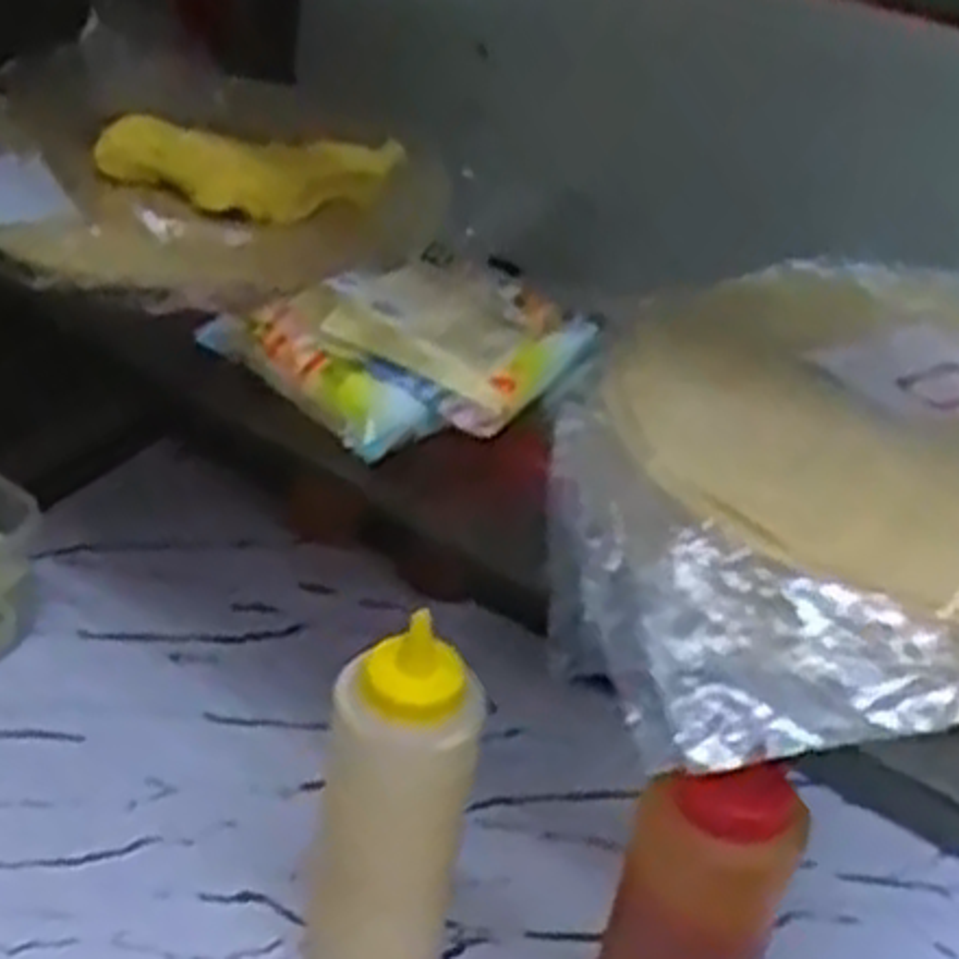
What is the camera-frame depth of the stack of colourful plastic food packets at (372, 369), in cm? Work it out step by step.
Edge pixels: (196, 339), (596, 323)
True span across the line of sight ~ 15.5 cm
Span in the image = sqrt((596 - 196)**2 + (339 - 323)**2) = 400 px
Focal length ~ 1460 px
Depth = focal length * true span / span in the image = 1460 * 15.5 / 400 = 56.6 cm
